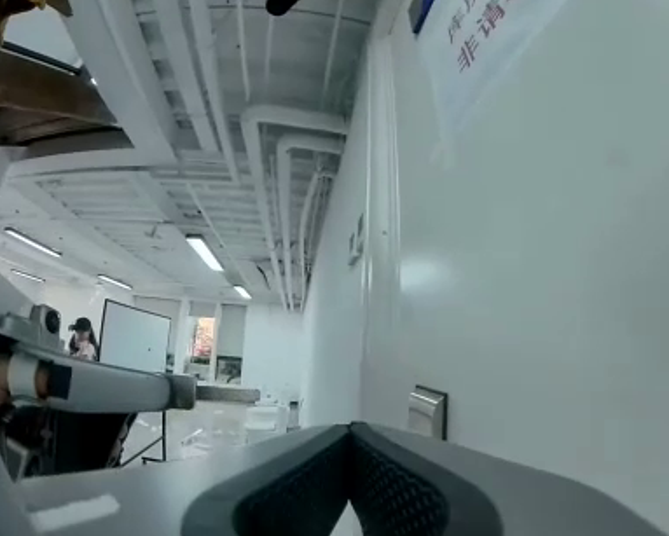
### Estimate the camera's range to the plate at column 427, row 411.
25.0 cm

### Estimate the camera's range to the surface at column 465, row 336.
22.3 cm

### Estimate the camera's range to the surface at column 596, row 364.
9.6 cm

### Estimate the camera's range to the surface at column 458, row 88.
26.8 cm

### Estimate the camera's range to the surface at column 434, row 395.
25.0 cm

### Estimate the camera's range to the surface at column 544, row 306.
14.0 cm

